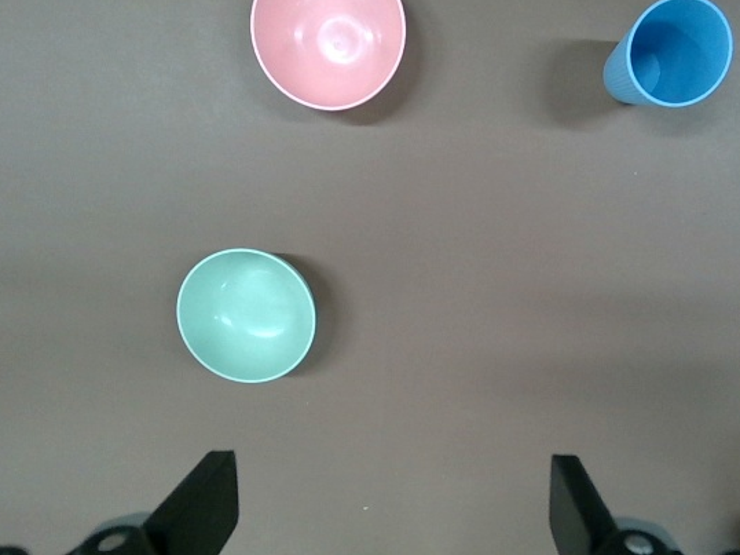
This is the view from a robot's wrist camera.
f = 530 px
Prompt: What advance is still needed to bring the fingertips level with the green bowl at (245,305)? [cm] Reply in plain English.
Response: In the gripper's forward direction, the gap from the tips to the green bowl at (245,305) measures 40.3 centimeters.

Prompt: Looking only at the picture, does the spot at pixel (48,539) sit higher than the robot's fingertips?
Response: No.

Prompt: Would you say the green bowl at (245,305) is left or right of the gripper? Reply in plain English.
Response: Relative to the gripper, the green bowl at (245,305) is on the left.

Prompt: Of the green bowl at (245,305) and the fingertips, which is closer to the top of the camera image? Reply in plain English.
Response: The green bowl at (245,305) is closer to the top edge than the fingertips.

